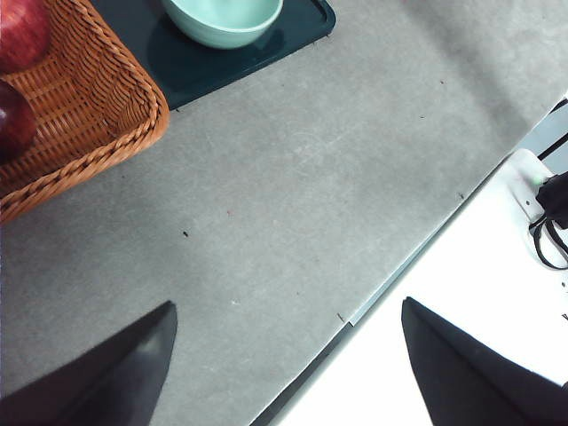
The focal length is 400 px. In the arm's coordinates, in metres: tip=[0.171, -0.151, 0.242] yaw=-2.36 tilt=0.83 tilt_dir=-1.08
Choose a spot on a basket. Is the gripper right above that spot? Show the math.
Basket: pixel (98, 114)
Where the gripper would land: (208, 365)
Error right in the image ≈ -0.112 m
Error up in the image ≈ 0.198 m
Image right, in the arm's axes = (cos(yaw), sin(yaw)) = (cos(-2.36), sin(-2.36)) = (-0.710, -0.704)
Image up, in the arm's axes = (-sin(yaw), cos(yaw)) = (0.704, -0.710)
Move = error right × image right + error up × image up = -0.112 × (-0.710, -0.704) + 0.198 × (0.704, -0.710) = (0.219, -0.062) m
Goal = tip + move = (0.171, -0.151) + (0.219, -0.062) = (0.390, -0.213) m
Length of the move = √(0.219² + (-0.062)²) = 0.228 m
Lined up (within 0.02 m)? 0.228 ≥ 0.02, so no
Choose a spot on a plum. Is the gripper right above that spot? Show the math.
Plum: pixel (10, 121)
Where the gripper would land: (208, 365)
Error right in the image ≈ -0.153 m
Error up in the image ≈ 0.146 m
Image right, in the arm's axes = (cos(yaw), sin(yaw)) = (cos(-2.36), sin(-2.36)) = (-0.710, -0.704)
Image up, in the arm's axes = (-sin(yaw), cos(yaw)) = (0.704, -0.710)
Move = error right × image right + error up × image up = -0.153 × (-0.710, -0.704) + 0.146 × (0.704, -0.710) = (0.211, 0.004) m
Goal = tip + move = (0.171, -0.151) + (0.211, 0.004) = (0.382, -0.147) m
Length of the move = √(0.211² + 0.004²) = 0.211 m
Lined up (within 0.02 m)? 0.211 ≥ 0.02, so no
